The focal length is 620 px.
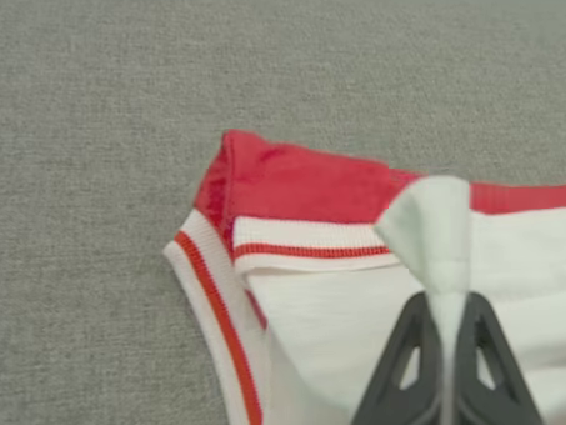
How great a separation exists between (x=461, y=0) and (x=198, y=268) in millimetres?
259

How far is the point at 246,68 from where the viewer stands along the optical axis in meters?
0.264

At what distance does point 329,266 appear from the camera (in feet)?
0.533

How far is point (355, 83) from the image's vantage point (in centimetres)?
26.2

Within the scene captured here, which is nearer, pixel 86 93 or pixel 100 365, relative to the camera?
pixel 100 365

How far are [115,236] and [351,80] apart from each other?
0.122 meters

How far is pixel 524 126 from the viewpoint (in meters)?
0.248

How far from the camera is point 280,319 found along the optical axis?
0.151 meters

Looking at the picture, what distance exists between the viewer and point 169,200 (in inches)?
8.05

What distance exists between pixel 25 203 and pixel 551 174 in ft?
0.589

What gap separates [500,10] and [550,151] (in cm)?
14.5

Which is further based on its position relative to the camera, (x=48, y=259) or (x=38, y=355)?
(x=48, y=259)

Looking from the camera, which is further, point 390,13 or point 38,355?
point 390,13

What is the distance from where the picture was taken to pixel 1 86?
9.60 inches

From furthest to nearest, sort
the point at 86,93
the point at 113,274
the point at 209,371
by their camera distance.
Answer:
the point at 86,93, the point at 113,274, the point at 209,371

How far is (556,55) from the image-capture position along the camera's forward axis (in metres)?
0.305

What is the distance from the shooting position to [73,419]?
0.152 m

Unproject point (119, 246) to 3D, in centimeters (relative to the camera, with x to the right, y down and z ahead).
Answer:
(-4.5, 1.0, 19.0)

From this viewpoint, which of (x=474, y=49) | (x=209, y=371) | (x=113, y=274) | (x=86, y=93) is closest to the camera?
(x=209, y=371)

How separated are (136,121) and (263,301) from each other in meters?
0.104

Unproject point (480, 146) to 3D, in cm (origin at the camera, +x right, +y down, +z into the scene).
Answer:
(7.8, -2.7, 23.5)

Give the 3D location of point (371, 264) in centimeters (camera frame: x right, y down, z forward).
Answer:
(2.4, 1.3, 16.4)

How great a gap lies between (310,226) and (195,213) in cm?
3.5
